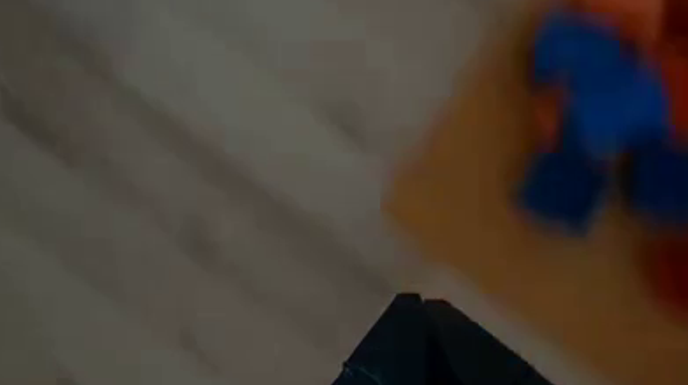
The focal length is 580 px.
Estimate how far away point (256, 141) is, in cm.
27.7
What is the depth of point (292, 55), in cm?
27.2
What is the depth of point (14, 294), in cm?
29.4
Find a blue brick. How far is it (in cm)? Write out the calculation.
Position in the image: (567, 181)
Edge pixels: (529, 174), (601, 203)
Apparent span = √((601 - 529)² + (203 - 174)²) = 78 px
True span ≈ 3.3 cm
Depth = focal length · true span / apparent span = 580 · 3.3 / 78 = 24.5 cm
